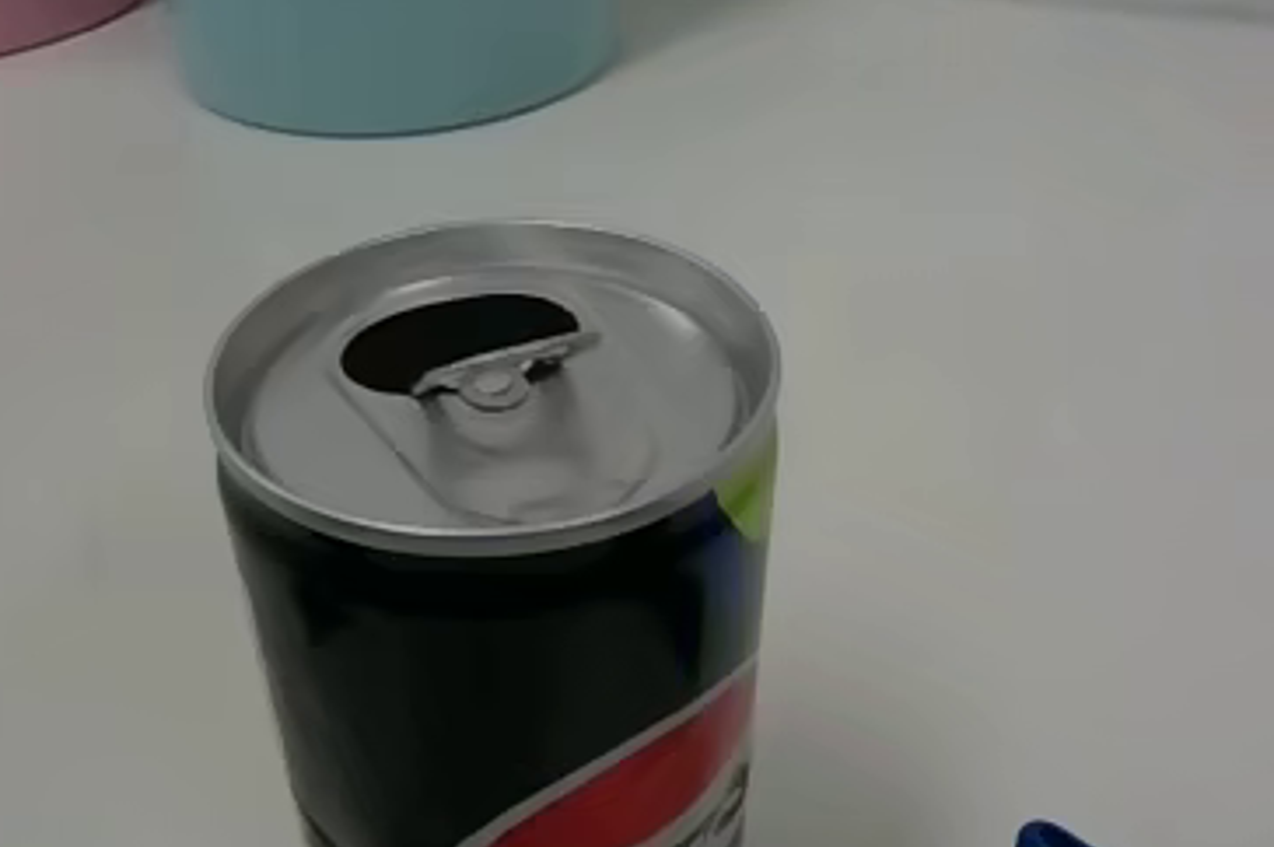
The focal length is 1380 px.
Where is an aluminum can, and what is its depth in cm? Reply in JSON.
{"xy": [505, 708], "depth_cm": 11.7}
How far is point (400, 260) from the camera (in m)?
0.144
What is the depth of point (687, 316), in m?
0.133
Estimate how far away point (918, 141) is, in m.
0.395
